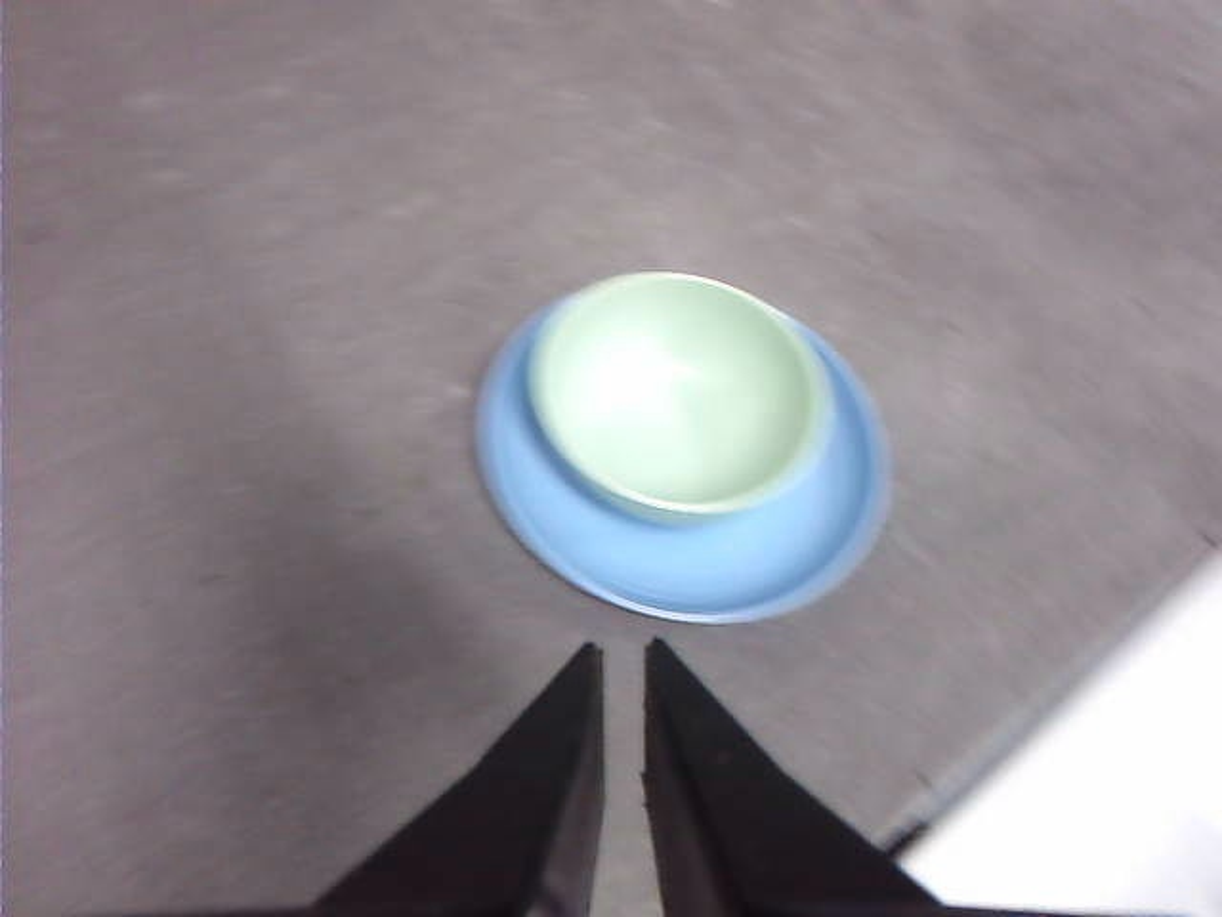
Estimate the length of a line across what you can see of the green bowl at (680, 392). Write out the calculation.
True size ≈ 14.3 cm
Edge pixels: (563, 302), (792, 480)
Size in pixels = √((792 − 563)² + (480 − 302)²) = 290 px
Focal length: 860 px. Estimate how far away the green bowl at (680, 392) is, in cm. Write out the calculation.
Distance = focal length × true size / size in pixels = 860 × 14.3 / 290 = 42.4 cm
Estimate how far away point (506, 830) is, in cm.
7.6
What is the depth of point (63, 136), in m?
0.530
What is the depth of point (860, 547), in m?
0.432
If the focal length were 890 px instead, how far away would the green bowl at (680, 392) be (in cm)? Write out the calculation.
Distance = focal length × true size / size in pixels = 890 × 14.3 / 290 = 43.9 cm
